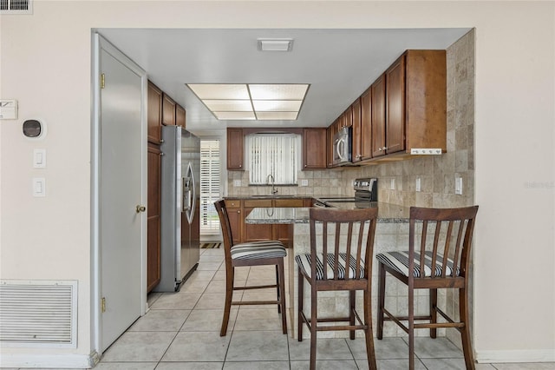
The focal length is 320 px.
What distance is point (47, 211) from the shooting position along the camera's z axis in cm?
204

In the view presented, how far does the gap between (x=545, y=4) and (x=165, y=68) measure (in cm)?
275

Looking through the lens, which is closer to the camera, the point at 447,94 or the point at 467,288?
the point at 467,288

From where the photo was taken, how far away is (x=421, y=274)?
1.89 meters

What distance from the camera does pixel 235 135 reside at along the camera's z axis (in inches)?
226

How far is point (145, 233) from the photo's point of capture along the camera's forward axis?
9.17 feet

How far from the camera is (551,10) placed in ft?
6.79

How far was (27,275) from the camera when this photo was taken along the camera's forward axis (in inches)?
79.7

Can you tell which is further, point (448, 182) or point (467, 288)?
point (448, 182)

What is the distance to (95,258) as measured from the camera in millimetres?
2084

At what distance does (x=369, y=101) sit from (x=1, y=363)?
3.50 metres

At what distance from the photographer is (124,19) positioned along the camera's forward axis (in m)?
2.05

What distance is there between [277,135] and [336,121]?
4.38 ft

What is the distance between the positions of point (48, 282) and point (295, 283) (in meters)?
1.60

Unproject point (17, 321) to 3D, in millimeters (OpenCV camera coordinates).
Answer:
(-1605, 844, 2006)

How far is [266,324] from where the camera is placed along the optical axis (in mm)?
2605

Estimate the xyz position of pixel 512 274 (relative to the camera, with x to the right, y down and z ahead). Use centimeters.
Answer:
(150, 57, 207)

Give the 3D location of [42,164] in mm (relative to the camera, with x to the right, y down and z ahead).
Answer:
(-1474, -128, 2039)

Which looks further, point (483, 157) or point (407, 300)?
point (407, 300)

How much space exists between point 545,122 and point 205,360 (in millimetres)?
2640

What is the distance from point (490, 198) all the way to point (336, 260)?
109 centimetres
